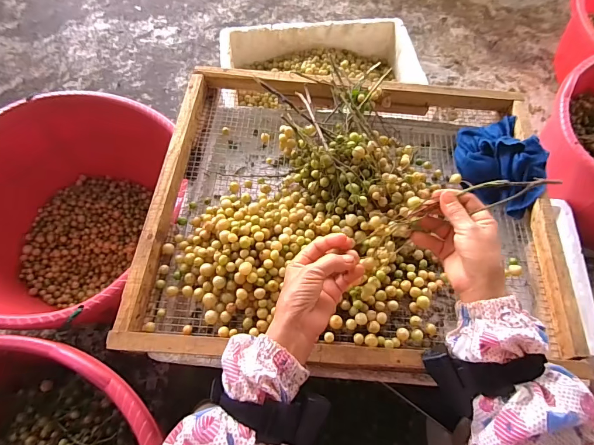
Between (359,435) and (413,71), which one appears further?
(413,71)

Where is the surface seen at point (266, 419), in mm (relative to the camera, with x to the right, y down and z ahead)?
(-27, 179, 323)

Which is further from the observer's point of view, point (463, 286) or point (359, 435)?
point (359, 435)

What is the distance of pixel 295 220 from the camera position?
1.650 ft

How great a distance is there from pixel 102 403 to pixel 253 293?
13.46 inches

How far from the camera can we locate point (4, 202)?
75.2 centimetres

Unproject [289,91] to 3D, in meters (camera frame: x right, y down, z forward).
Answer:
(-0.012, -0.226, 0.611)

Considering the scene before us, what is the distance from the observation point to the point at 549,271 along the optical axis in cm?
47.2

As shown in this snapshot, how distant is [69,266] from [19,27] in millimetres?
920

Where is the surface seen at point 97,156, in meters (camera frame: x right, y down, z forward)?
(-0.479, -0.159, 0.877)

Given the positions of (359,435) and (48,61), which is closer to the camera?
(359,435)

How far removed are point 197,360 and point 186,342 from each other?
0.05 m

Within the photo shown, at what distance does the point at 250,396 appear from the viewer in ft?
1.06

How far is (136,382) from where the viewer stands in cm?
76.3

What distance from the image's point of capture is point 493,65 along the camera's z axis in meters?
1.12

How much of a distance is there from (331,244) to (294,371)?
0.465 ft

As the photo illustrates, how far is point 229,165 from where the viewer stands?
2.036ft

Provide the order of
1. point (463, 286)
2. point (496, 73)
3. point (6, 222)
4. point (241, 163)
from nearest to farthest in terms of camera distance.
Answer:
point (463, 286) < point (241, 163) < point (6, 222) < point (496, 73)

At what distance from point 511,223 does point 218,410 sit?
0.49 meters

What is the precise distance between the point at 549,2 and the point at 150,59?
1414 millimetres

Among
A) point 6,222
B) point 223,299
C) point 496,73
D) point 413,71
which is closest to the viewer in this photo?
point 223,299

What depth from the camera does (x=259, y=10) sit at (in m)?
1.26

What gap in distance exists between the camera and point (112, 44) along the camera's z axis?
1.19 metres
